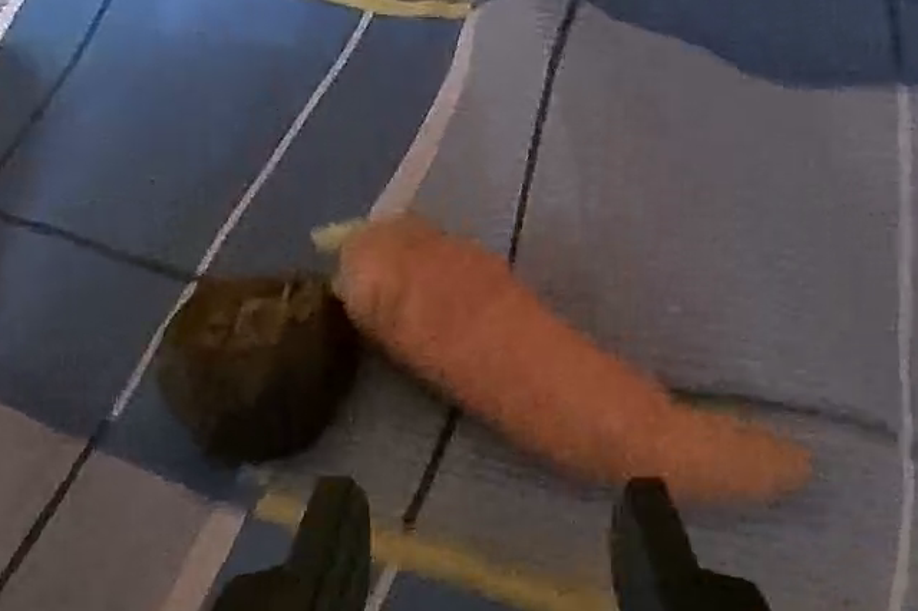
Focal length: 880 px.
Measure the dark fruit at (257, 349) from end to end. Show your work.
Physical span ≈ 4.0 cm
Opposite edges: (253, 275), (264, 461)
Span in the image = √((264 − 253)² + (461 − 275)²) = 186 px
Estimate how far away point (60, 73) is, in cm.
26.7
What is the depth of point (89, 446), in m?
0.185
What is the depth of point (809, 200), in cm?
20.0
